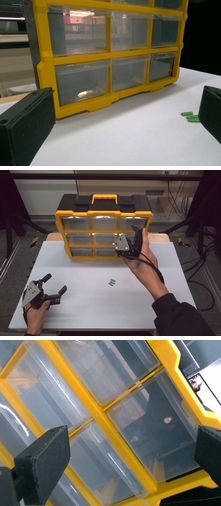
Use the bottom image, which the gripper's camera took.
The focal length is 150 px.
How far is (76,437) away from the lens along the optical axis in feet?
0.667

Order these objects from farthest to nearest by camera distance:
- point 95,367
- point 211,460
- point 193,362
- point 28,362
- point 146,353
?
point 193,362 > point 28,362 > point 95,367 > point 146,353 > point 211,460

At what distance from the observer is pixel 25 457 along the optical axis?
0.209 ft

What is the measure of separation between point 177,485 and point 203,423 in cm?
8.1

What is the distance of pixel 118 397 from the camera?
167 mm

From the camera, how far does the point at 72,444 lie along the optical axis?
210 mm

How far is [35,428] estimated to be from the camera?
8.51 inches

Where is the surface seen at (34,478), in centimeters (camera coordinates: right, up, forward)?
(-3.2, -2.3, 6.4)

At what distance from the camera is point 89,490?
0.224 meters

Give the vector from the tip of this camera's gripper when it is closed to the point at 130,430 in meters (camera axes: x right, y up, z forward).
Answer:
(0.009, -0.003, 0.067)

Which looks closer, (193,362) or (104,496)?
(104,496)

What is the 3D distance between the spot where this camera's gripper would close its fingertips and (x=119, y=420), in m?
0.068

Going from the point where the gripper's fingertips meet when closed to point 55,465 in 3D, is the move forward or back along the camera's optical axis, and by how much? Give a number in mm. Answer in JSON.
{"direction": "back", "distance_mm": 32}

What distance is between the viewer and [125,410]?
0.569 ft

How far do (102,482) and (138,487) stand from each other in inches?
2.09

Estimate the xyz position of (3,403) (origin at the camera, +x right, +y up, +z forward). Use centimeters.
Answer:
(-15.1, 2.8, 22.0)

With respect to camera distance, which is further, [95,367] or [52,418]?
[52,418]

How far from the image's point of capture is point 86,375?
175 millimetres

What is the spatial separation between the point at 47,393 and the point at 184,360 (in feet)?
5.407

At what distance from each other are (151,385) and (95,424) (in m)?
0.080

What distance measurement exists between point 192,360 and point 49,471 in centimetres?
175.6

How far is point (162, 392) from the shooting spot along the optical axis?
0.150m

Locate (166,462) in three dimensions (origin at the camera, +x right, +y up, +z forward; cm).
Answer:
(6.7, -4.7, 17.5)

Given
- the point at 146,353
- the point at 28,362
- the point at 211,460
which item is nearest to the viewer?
the point at 211,460

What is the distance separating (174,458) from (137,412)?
0.069 meters

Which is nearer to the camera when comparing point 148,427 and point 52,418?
point 148,427

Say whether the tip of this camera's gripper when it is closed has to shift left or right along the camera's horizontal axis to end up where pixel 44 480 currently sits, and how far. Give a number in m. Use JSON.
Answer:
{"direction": "left", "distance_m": 0.045}
